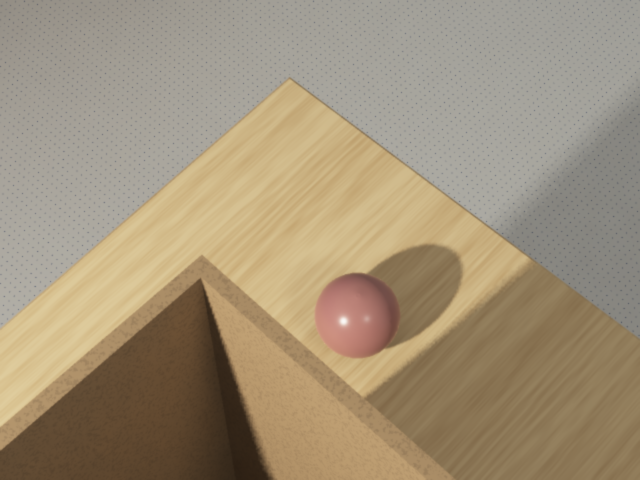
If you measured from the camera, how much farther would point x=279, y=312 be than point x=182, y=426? 17.2 centimetres farther.
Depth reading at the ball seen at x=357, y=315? That's 62.3 centimetres.
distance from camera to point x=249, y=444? Estimated at 52.1 centimetres.
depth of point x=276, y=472 Estimated at 51.8 centimetres.
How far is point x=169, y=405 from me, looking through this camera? It's 47.3 centimetres away.
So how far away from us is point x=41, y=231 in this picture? Maybe 164.1 centimetres.
